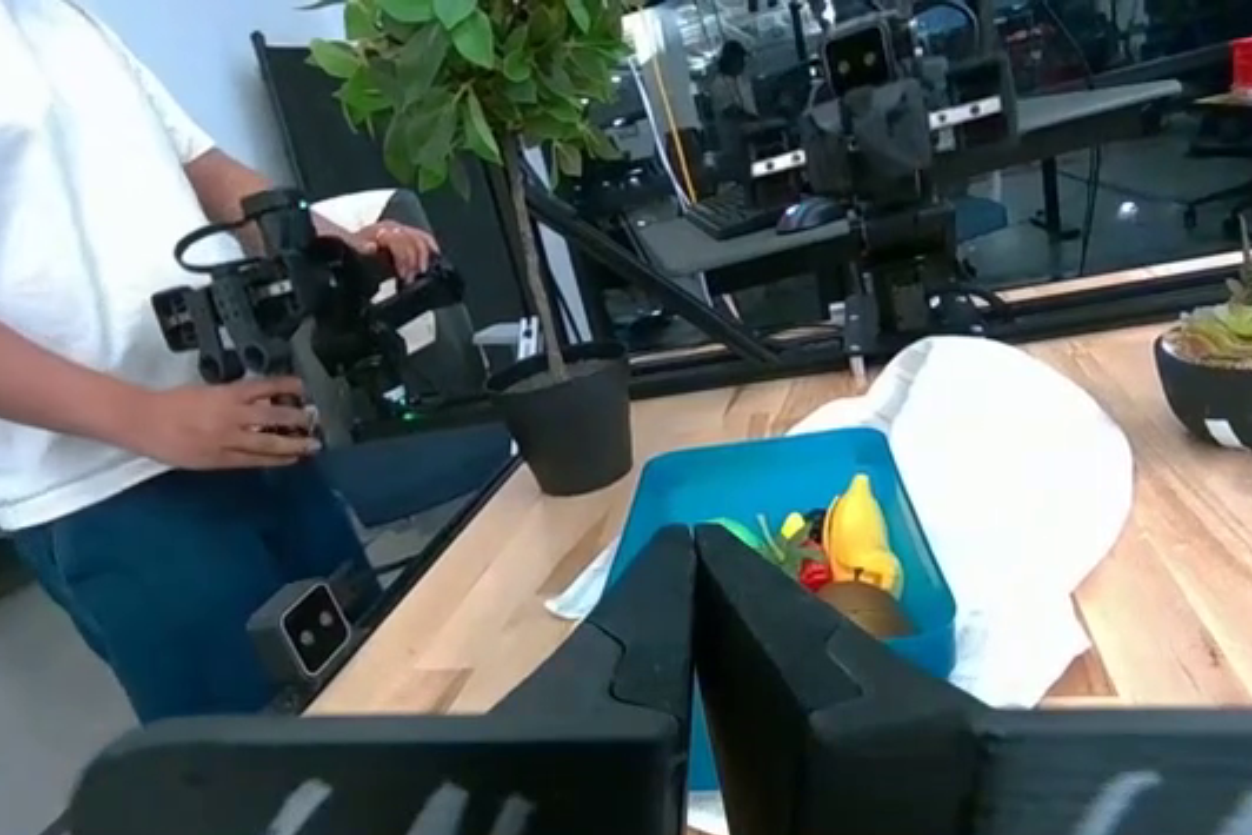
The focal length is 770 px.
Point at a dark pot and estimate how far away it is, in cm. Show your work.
Location: (568, 415)
Edge pixels: (514, 436), (628, 406)
Size in pixels = √((628 - 514)² + (436 - 406)²) = 118 px
Real size ≈ 9.3 cm
Depth = focal length × real size / size in pixels = 770 × 9.3 / 118 = 60.7 cm
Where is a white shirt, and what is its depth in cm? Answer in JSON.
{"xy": [29, 139], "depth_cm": 64.6}
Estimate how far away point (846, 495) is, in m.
0.396
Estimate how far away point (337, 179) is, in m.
3.138
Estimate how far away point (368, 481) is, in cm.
162.4
